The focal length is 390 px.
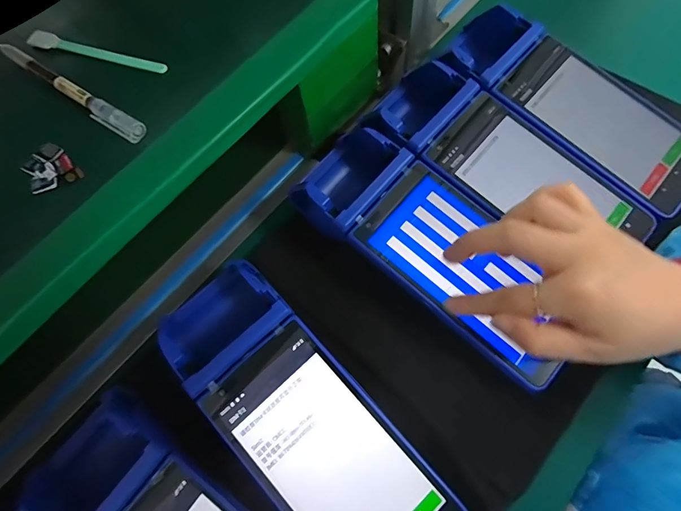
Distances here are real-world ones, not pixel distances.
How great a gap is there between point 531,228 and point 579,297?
0.043 meters

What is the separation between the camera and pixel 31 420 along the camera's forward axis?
1.045 feet

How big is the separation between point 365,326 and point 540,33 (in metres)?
0.275

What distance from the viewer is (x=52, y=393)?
0.338m

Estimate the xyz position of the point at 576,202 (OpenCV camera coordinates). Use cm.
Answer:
(13.8, -3.1, 22.8)

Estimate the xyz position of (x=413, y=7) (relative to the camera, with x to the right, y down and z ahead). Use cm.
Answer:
(6.1, -20.7, 32.6)

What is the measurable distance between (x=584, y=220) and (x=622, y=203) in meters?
0.093

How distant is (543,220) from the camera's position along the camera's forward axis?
0.221 m

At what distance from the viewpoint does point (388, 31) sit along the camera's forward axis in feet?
1.183

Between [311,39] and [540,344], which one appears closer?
[540,344]

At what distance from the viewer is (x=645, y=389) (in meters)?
0.332

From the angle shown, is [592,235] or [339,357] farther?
[339,357]

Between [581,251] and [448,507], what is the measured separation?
0.537 feet

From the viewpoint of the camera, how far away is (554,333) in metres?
0.215

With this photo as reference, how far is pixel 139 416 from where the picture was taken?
23.6cm

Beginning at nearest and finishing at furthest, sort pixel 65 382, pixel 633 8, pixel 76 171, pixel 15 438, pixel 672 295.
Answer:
pixel 672 295 < pixel 76 171 < pixel 15 438 < pixel 65 382 < pixel 633 8

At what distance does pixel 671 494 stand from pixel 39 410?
444 mm

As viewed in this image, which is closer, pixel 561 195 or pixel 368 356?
pixel 561 195

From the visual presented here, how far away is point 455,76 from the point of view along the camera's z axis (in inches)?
12.13

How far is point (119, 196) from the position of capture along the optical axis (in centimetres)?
35.2

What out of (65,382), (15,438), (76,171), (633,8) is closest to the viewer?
(76,171)

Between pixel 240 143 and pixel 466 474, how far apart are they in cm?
31.5

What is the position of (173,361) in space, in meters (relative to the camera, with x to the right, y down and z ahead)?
(-0.102, 0.065, 0.239)
